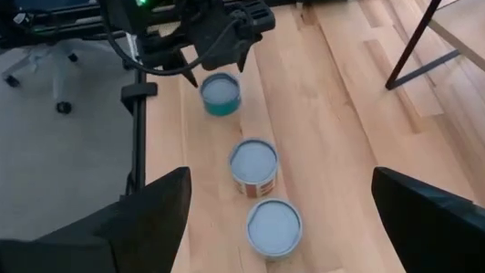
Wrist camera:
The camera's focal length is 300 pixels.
What distance lies between the teal-sided can at 221,88 and the tips of the gripper?
A) 9.1cm B) 18.4cm C) 37.3cm D) 75.6cm
C

